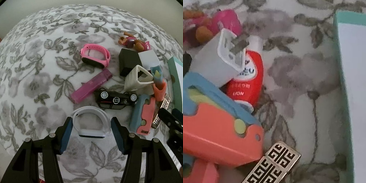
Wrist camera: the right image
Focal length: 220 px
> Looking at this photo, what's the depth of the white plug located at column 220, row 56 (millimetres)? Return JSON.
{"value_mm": 146}
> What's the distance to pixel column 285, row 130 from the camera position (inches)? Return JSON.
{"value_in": 6.3}
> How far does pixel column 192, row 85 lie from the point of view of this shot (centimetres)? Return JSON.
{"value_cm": 12.6}
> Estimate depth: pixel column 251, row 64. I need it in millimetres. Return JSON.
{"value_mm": 173}
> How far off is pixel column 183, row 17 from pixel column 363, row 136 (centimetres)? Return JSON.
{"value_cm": 20.9}
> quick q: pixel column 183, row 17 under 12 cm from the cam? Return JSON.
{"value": false}
